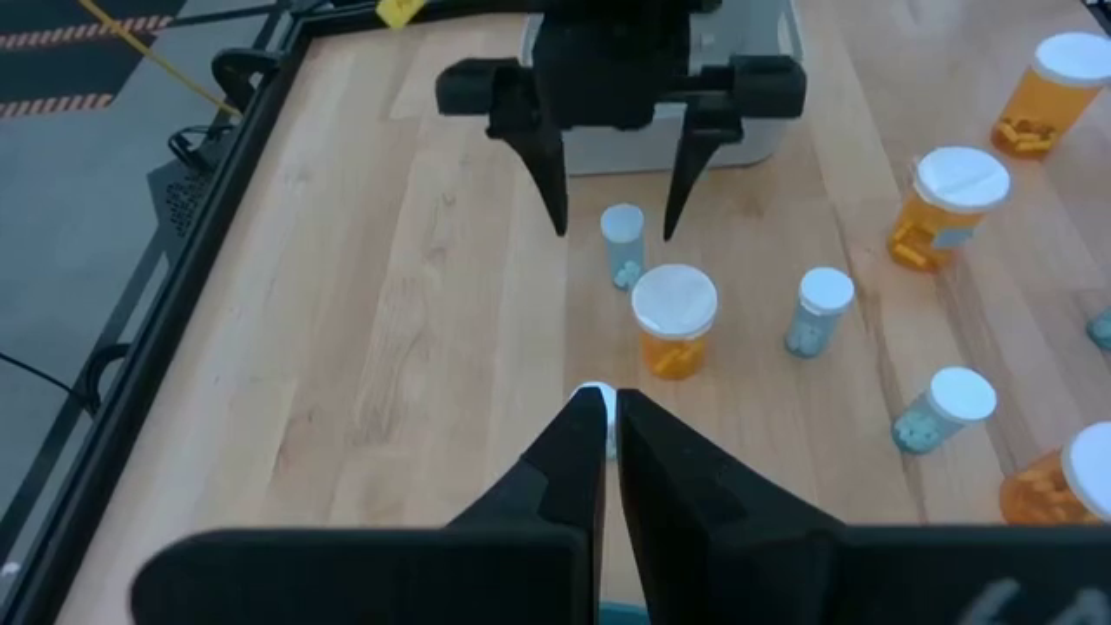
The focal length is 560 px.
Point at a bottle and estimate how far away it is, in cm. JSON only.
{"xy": [962, 179], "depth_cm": 30.9}
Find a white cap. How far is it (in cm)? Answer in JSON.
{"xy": [1073, 52], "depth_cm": 34.5}
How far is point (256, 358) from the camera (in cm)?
40.5
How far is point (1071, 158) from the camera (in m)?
0.38
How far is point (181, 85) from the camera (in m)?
2.24
